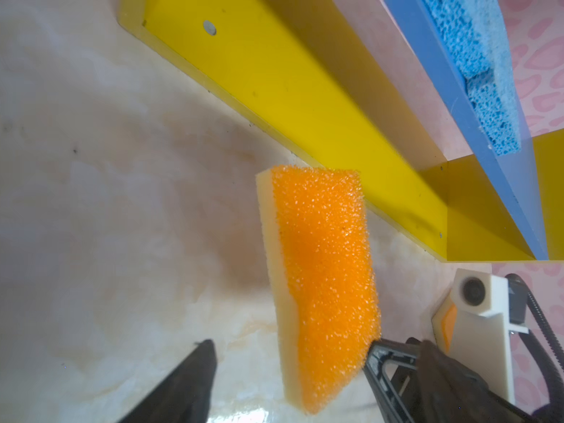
- When laying out callouts, which side of the blue sponge at (468, 21), right or left, is farther from the gripper?
= right
- On which side should I place a label so it stays clear of the blue sponge at (468, 21), right or left?
= left
